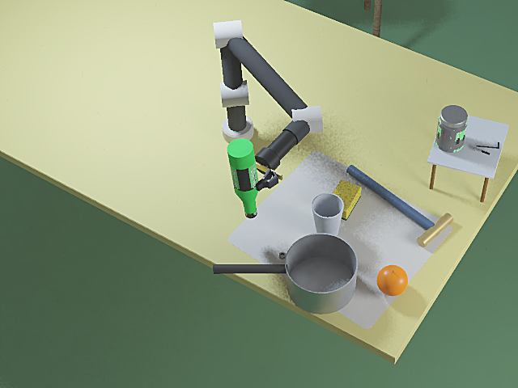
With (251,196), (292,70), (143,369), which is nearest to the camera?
(251,196)

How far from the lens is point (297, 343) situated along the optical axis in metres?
3.171

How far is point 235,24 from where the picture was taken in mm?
2468

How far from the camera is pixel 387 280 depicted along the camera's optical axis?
2292 millimetres

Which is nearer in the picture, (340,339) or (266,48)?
(266,48)

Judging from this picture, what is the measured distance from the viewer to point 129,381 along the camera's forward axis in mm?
3114

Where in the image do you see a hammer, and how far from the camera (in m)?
(404, 208), 2.469 m

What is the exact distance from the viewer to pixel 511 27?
4041 mm

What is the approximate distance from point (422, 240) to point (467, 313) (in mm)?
901

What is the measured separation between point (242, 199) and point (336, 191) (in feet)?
0.935

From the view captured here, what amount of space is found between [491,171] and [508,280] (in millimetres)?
982

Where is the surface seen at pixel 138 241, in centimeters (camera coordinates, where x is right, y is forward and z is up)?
(-42.1, 345.4, -16.6)

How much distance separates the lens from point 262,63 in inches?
96.46

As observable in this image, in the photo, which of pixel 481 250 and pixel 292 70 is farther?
pixel 481 250

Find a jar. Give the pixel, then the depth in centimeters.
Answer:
[452,128], 237.4 centimeters

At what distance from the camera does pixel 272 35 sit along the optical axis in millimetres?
2918

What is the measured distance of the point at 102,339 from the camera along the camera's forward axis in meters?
3.214

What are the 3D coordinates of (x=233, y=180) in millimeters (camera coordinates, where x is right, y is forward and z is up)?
(-59, 2295, 31)

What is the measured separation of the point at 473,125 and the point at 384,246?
0.389 m
